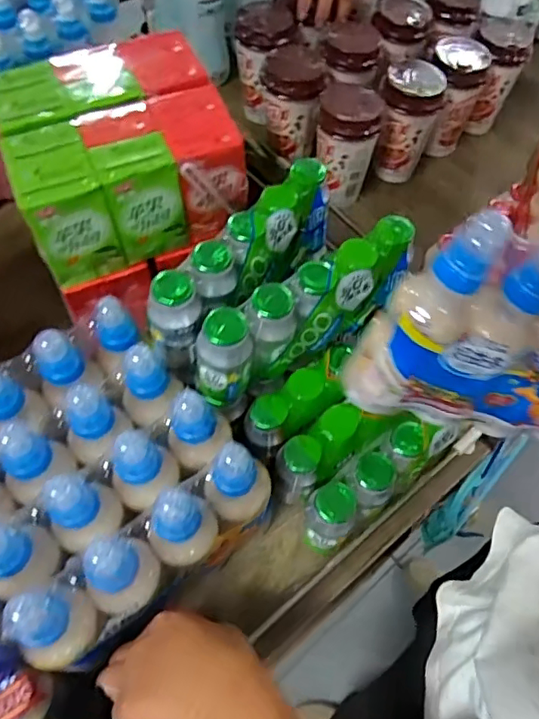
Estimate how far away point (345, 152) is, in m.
0.66
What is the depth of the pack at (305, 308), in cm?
49.4
